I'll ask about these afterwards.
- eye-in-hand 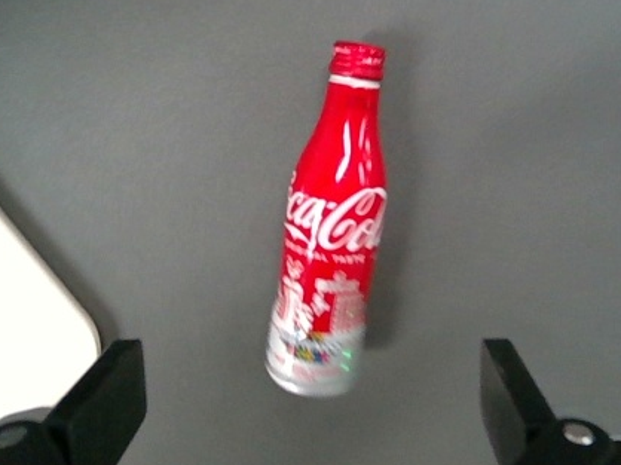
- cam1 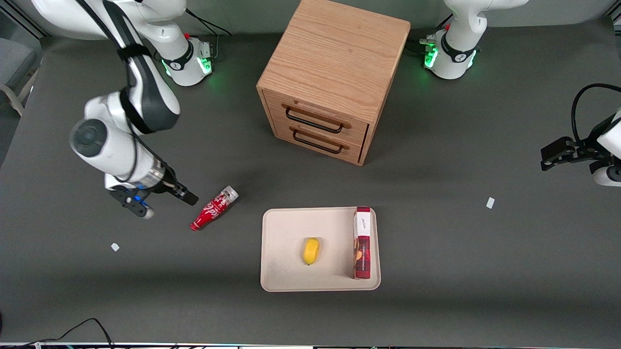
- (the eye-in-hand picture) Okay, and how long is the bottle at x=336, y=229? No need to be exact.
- It's 18 cm long.
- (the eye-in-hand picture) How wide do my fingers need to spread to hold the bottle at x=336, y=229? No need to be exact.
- 5 cm or so.
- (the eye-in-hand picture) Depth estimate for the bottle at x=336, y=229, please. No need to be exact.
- It's 27 cm away.
